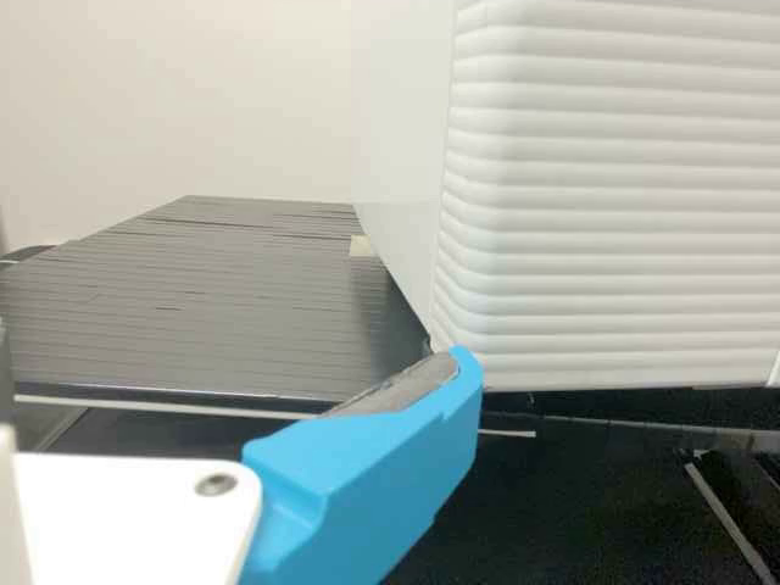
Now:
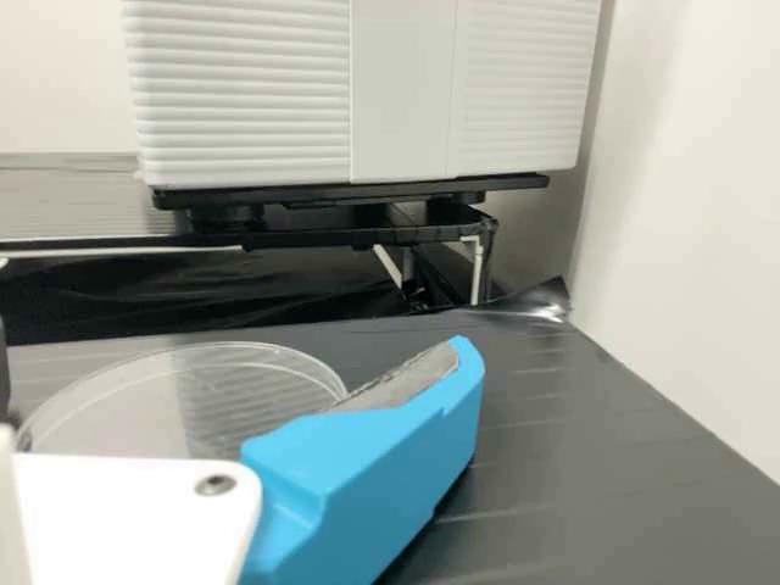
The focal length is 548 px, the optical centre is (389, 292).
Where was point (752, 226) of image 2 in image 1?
out of view
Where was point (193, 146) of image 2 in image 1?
[540, 330]
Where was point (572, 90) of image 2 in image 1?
out of view
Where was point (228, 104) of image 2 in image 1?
[608, 268]
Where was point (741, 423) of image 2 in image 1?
out of view
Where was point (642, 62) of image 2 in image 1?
out of view
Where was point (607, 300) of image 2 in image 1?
out of view
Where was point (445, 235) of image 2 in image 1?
out of view
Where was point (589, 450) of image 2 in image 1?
out of view
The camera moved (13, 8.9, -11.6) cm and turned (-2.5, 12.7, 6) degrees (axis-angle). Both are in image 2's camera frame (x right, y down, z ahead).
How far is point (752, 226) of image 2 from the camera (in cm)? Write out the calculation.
Match in image 1: out of view, so can't triangulate
Estimated depth ≈ 32.1 cm
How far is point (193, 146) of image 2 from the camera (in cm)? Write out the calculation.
Match in image 1: (540, 330)
Lens distortion: small
Without the rotation = (540, 330) rotated by (2.5, -12.7, -6) degrees = (417, 296)
Disparity in x = 417 − 193 = 224 px
Pixels from centre = 417 − 389 = 28 px
Depth = (focal length × move right − pixels from centre × move ahead) ÷ disparity = (548 × 13 − 28 × (-11.6)) ÷ 224 = (7124 − (-324.8)) ÷ 224 = 7448.8 ÷ 224 = 33.3 cm
